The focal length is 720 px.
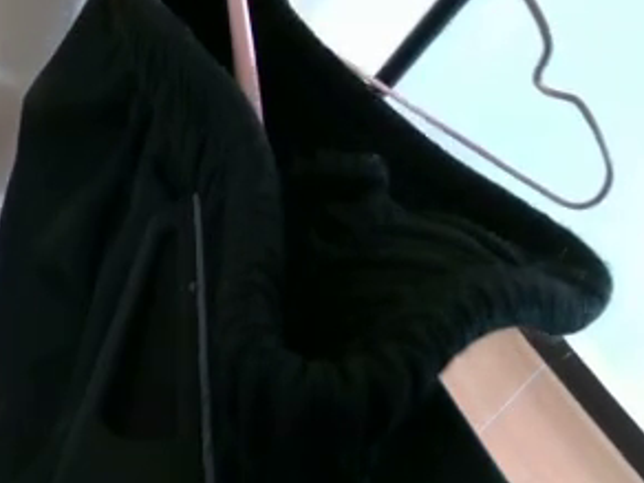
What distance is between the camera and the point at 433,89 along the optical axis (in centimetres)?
183.6

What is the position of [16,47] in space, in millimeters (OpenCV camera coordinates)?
(-327, -209, 732)

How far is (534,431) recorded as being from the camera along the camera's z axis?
1.803 m

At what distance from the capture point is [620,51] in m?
1.545

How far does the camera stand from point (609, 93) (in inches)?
62.66

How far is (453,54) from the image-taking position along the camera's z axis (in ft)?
5.734

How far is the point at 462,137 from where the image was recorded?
178.7cm

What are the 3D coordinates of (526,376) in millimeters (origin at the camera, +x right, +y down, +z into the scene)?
(486, 332, 1884)

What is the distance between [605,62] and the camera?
1.572 metres

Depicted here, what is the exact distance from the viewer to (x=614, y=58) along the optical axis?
1.556 meters

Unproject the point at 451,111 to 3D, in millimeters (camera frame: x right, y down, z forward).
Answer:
(298, -314, 1835)

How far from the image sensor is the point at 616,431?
188.6 centimetres
